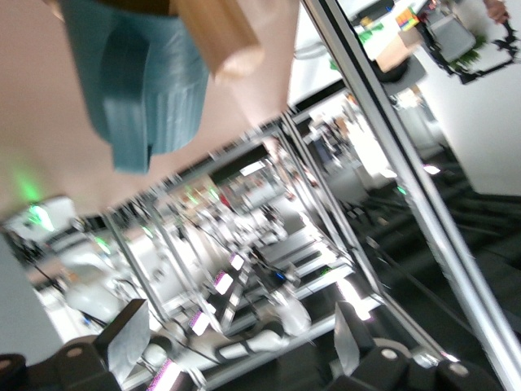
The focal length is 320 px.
Query: Quick one: lateral offset from the jaws to the cup at (139, 81) (inches)? Round it. Answer in JSON. Use signs: + is left.
Result: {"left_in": 2}
Query: Say how far the tool tip is from the wooden post at (221, 37). Measure in inches. Round it. Answer in JSON.
Result: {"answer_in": 5}
Query: how far up or down should you move the gripper, in its own frame, to line up on the cup at (139, 81) (inches)? Round it. Answer in JSON. Positive means down.
Result: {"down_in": -5}
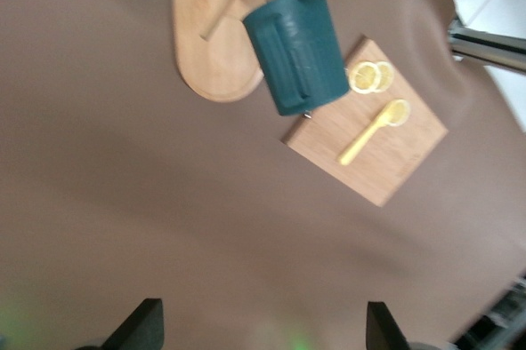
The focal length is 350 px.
Query: Say how far the tool tip is from the cup at (296, 53). Measure in inches. Round it. Answer in JSON.
Result: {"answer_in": 9}
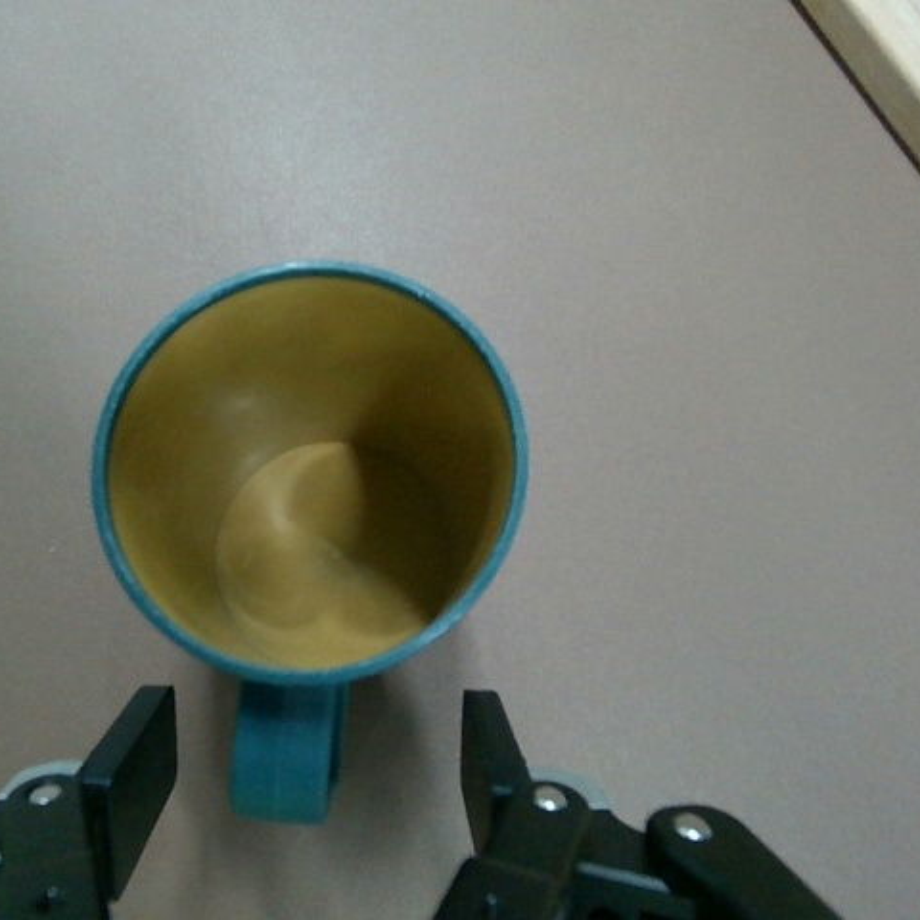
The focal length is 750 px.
Query: Say how far the tool tip is from the cup at (311, 470). Measure in inches. Round it. Answer in JSON.
Result: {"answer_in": 4}
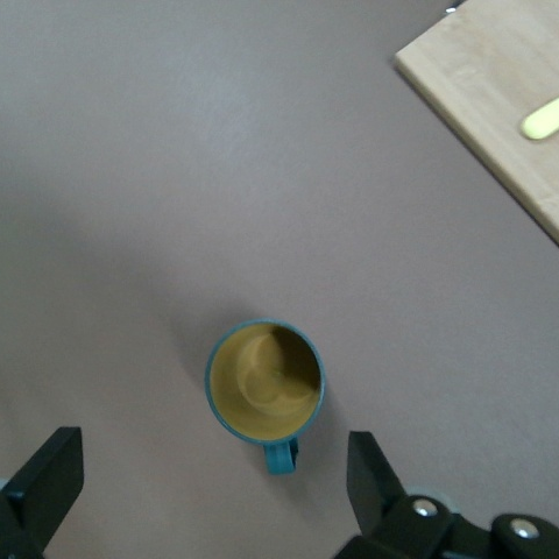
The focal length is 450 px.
Query: Say how far the tool tip is from the cup at (264, 384). Measure in inches. Round it. Answer in JSON.
Result: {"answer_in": 9}
